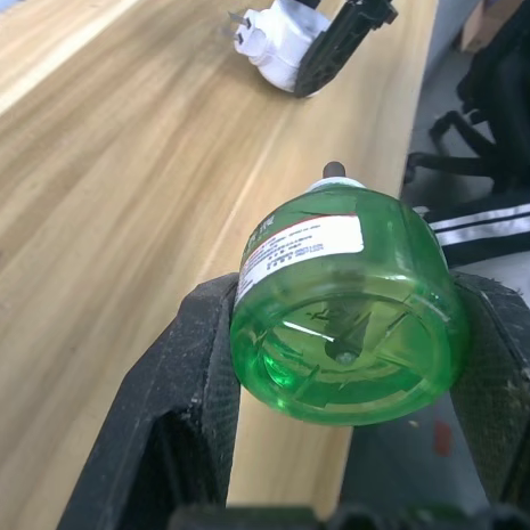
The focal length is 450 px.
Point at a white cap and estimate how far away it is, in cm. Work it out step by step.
Location: (276, 37)
Endpoints: (246, 20), (304, 53)
Size in the image = √((304 - 246)² + (53 - 20)²) = 67 px
True size ≈ 4.5 cm
Depth = focal length × true size / size in the image = 450 × 4.5 / 67 = 30.2 cm
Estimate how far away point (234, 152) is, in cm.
28.5
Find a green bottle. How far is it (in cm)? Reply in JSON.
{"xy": [350, 331], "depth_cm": 7.6}
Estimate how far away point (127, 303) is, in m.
0.208
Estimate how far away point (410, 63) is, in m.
0.424
